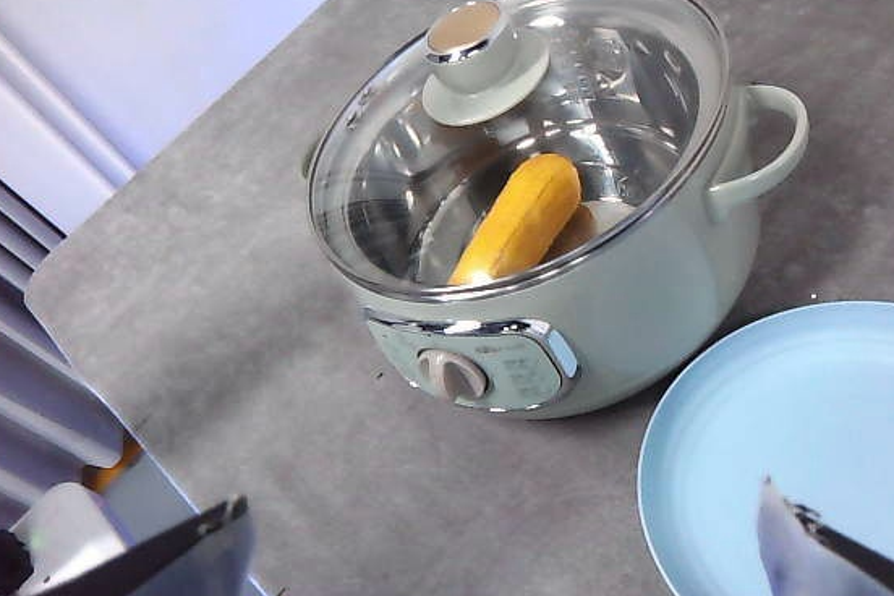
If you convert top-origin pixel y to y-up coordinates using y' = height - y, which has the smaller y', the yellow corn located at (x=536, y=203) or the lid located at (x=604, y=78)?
The yellow corn

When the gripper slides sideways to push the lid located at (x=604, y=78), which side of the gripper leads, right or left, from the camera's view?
Right

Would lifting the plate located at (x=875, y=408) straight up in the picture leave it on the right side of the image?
Yes

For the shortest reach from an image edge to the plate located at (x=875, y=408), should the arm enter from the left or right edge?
Right

